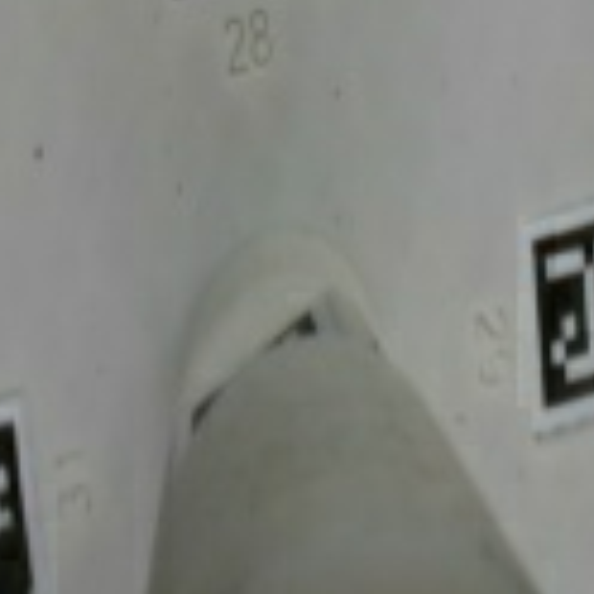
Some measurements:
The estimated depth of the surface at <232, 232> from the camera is 5.7 in.
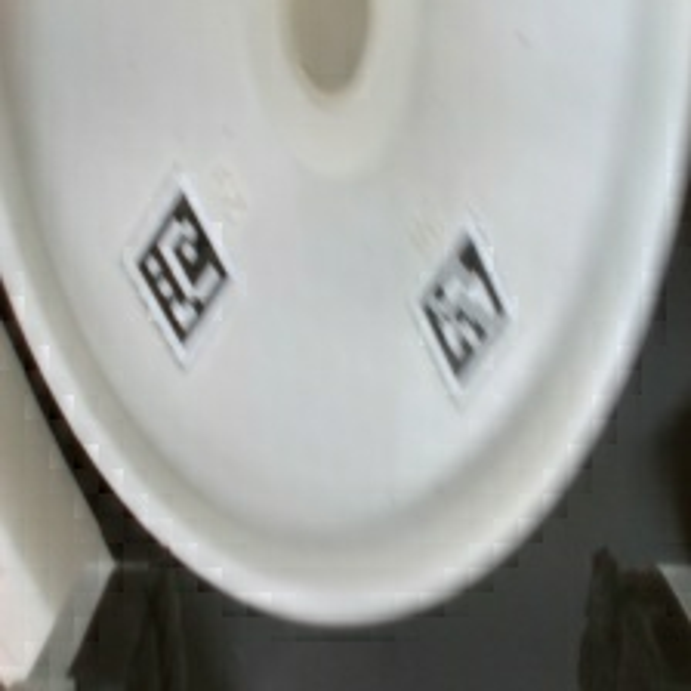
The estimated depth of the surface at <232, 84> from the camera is 5.6 in.
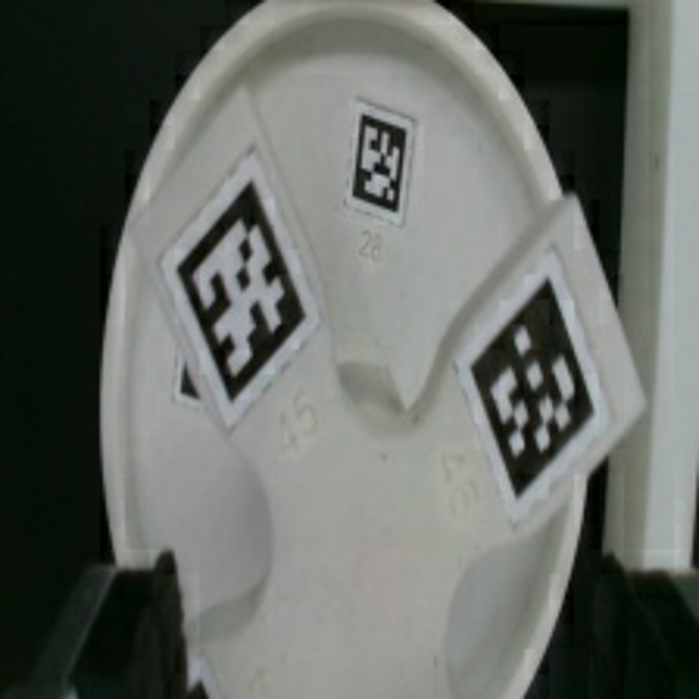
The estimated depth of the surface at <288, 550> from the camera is 4.3 in.
